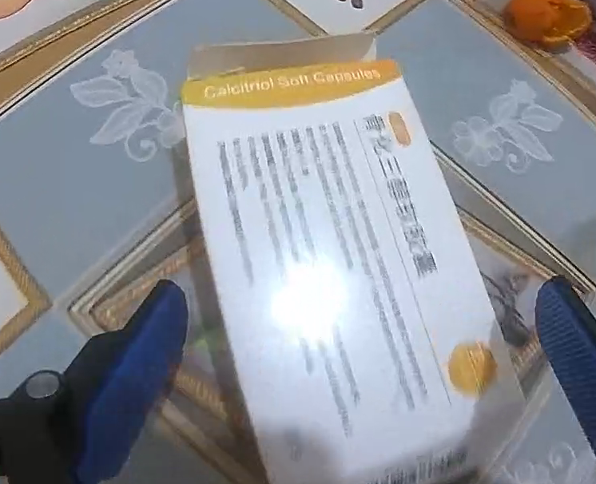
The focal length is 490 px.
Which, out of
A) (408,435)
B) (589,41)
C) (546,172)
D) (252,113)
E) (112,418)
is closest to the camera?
(112,418)

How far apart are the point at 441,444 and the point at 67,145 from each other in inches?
5.78

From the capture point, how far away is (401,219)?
13.0 centimetres

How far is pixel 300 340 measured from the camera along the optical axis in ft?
0.37

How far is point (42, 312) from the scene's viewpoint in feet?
0.45

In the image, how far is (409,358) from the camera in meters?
0.12

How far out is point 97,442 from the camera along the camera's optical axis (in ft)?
0.24

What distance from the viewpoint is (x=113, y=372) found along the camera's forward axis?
0.274ft

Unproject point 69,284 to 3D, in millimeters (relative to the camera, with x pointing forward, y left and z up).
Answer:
(142, 72, -16)

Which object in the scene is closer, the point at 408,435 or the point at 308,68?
the point at 408,435

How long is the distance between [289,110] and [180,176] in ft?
0.15

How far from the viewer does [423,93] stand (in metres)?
0.18

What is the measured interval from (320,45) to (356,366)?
95 mm

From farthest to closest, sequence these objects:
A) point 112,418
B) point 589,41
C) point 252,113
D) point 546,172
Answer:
point 589,41 > point 546,172 > point 252,113 > point 112,418

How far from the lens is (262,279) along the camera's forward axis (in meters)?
0.12

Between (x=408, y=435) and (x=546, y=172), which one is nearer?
(x=408, y=435)

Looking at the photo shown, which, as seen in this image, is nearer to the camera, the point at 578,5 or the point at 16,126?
the point at 16,126

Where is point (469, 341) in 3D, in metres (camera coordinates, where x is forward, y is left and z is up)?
(0.120, -0.043, -0.027)

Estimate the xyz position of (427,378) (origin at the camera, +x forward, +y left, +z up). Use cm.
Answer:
(11.4, -3.0, -3.4)

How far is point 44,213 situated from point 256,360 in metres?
0.09

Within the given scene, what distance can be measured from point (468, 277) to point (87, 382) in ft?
0.32

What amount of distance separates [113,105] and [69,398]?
4.61 inches

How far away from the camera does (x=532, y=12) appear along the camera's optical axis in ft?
0.63
